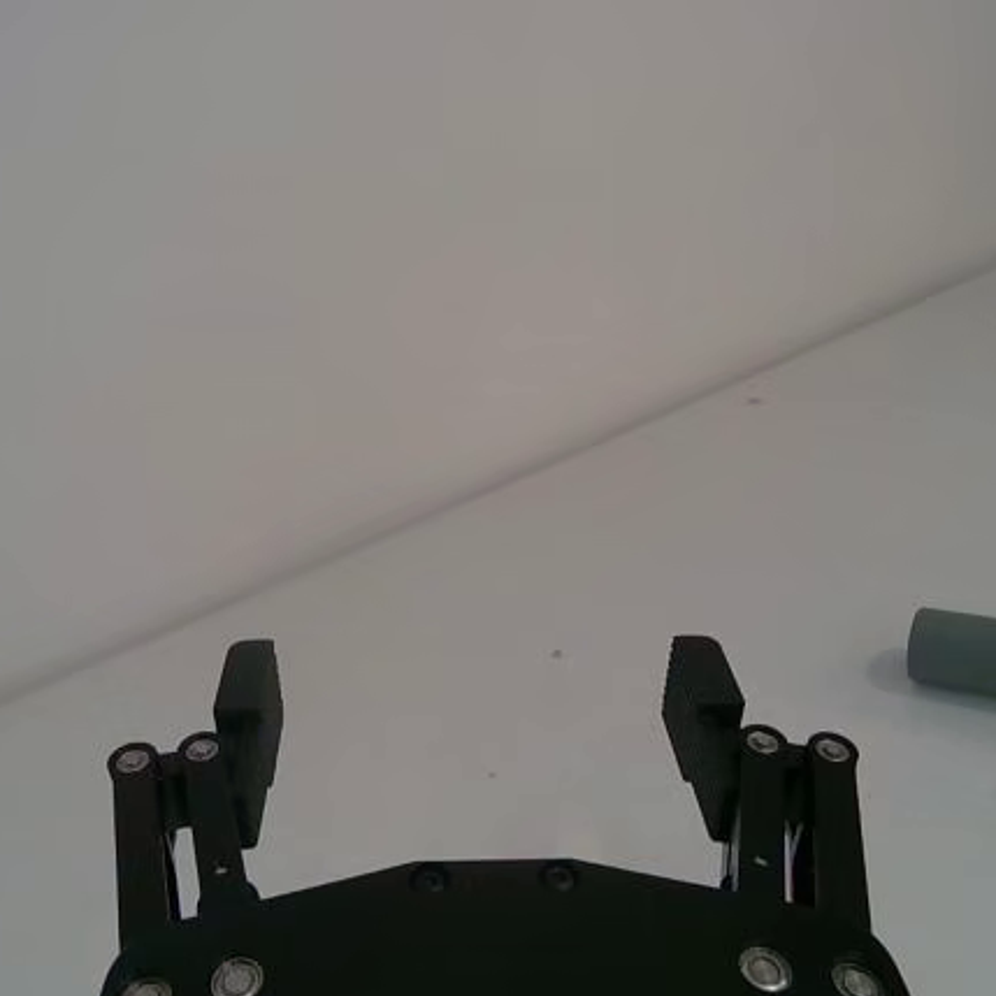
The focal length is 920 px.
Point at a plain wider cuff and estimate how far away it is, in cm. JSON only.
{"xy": [976, 648], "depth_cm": 34.7}
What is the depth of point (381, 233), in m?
0.478
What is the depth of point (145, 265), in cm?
41.1
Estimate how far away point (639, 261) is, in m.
0.594
